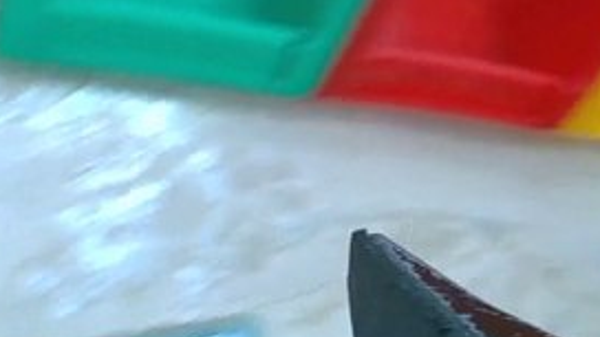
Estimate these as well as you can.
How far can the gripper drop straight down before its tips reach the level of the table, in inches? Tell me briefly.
The fingertips are 7 inches off the table.

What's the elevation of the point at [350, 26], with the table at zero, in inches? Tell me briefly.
Relative to the table, the height of the point at [350, 26] is 2 inches.

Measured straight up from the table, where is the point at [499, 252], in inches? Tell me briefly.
Relative to the table, the height of the point at [499, 252] is 0 inches.

